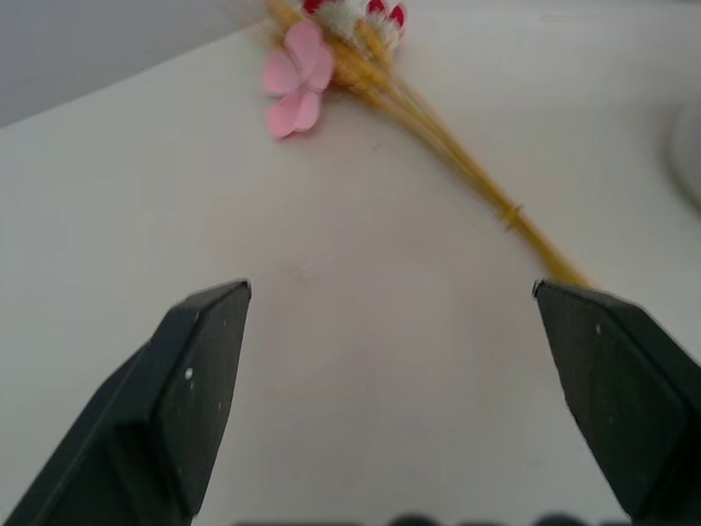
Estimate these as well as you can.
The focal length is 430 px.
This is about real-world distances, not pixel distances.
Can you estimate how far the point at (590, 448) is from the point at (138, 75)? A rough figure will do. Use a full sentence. Measured point to point, the point at (138, 75) and the point at (590, 448) are 29 centimetres apart.
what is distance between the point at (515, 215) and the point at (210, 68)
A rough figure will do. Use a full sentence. distance from the point at (515, 215) to the point at (210, 68) is roughly 19 centimetres
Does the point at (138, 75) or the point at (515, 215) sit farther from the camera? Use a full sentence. Of the point at (138, 75) and the point at (515, 215), the more remote from the camera is the point at (138, 75).
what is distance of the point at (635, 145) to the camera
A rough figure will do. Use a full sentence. The picture puts the point at (635, 145) at a depth of 19 centimetres.
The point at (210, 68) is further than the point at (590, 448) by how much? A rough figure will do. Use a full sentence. Along the optical axis, the point at (210, 68) is offset behind the point at (590, 448) by 17 centimetres.
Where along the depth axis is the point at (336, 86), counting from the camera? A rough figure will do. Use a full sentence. The estimated depth of the point at (336, 86) from the camera is 23 centimetres.
